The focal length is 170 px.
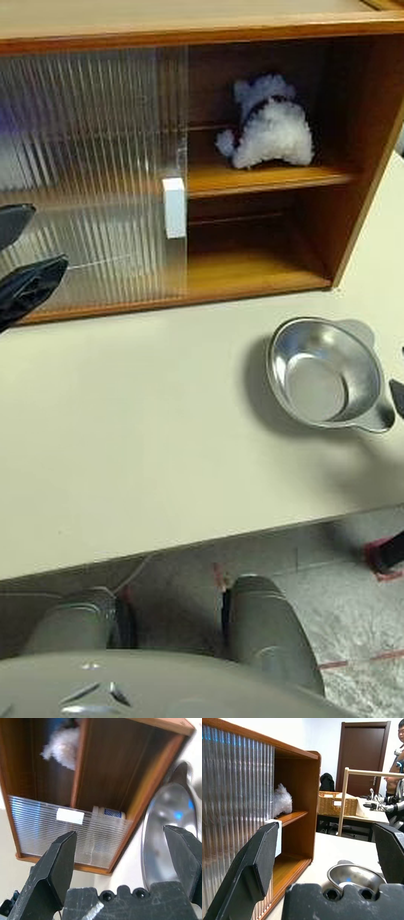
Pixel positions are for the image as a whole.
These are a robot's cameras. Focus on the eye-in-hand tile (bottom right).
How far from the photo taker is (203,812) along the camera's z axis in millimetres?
188

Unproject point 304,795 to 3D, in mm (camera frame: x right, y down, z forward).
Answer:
(4, -68, 492)

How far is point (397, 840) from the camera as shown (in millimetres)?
78

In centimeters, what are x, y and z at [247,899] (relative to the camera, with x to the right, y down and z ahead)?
(-2.4, 3.4, 7.2)

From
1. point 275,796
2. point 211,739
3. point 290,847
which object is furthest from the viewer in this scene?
point 290,847

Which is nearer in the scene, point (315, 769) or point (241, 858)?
point (241, 858)

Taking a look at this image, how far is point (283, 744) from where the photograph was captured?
28.8cm

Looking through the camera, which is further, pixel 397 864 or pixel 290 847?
pixel 290 847

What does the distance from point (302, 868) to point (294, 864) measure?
35mm

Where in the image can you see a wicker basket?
(338, 804)

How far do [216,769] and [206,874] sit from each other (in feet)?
0.407

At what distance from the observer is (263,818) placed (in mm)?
271

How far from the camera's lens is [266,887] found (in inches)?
3.21

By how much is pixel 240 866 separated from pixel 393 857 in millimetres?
72

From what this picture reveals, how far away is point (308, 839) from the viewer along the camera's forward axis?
522 millimetres

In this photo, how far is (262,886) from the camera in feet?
0.252

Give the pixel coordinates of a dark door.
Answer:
(361, 755)

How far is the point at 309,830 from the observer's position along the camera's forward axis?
1.683 feet

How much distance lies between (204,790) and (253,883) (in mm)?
152
